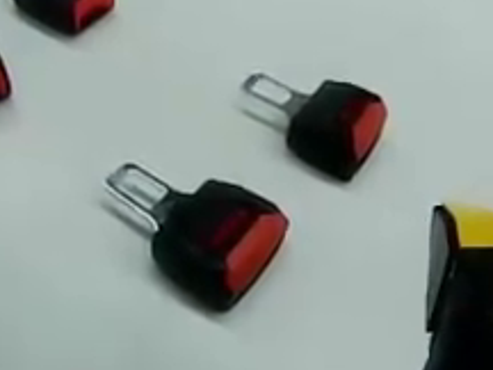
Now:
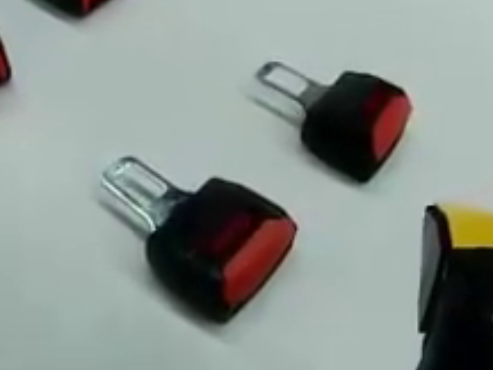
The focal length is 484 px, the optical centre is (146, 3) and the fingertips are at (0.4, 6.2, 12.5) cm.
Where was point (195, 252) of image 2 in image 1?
[198, 246]
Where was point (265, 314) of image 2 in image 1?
[261, 303]
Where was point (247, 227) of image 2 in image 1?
[244, 222]
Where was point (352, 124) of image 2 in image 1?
[334, 129]
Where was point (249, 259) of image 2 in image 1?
[248, 250]
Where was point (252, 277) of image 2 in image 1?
[251, 267]
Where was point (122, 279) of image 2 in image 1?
[126, 275]
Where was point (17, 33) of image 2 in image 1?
[13, 51]
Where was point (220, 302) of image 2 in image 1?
[223, 290]
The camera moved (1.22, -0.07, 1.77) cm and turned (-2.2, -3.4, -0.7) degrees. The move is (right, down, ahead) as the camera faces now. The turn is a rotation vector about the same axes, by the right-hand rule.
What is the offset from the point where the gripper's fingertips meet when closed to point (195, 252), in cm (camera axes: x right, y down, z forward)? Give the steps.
Match in image 1: (198, 246)
Lens distortion: noticeable, but triangulation still works here
With the camera's turn undone = (198, 246) rotated by (2.2, 3.4, 0.7) degrees = (223, 226)
Shift in x = 223 - 195 = 28 px
Pixels from centre = 223 - 146 = 77 px
Depth = (focal length · move right - pixels from centre · move ahead) / shift = (484 · 1.22 - 77 · 1.77) / 28 = (590.48 - 136.29) / 28 = 454.19 / 28 = 16.2 cm
Right of the camera ≈ 1.8 cm
Down from the camera ≈ 9.2 cm
From the fingertips = (right, down, depth) - fingertips = (1.8, 9.2, 16.2) - (0.4, 6.2, 12.5) = (1.4, 3.0, 3.7) cm
If I closed now, would that point be between the fingertips? no
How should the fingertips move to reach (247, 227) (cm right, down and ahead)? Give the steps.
Match in image 1: (244, 222)
Lens distortion: noticeable, but triangulation still works here
With the camera's turn undone = (244, 222) rotated by (2.2, 3.4, 0.7) degrees = (270, 204)
Shift in x = 270 - 247 = 23 px
Pixels from centre = 270 - 146 = 124 px
Depth = (focal length · move right - pixels from centre · move ahead) / shift = (484 · 1.22 - 124 · 1.77) / 23 = (590.48 - 219.48) / 23 = 371 / 23 = 16.1 cm
Right of the camera ≈ 3.7 cm
Down from the camera ≈ 8.2 cm
From the fingertips = (right, down, depth) - fingertips = (3.7, 8.2, 16.1) - (0.4, 6.2, 12.5) = (3.3, 2.0, 3.6) cm
If I closed now, would that point be between the fingertips? no
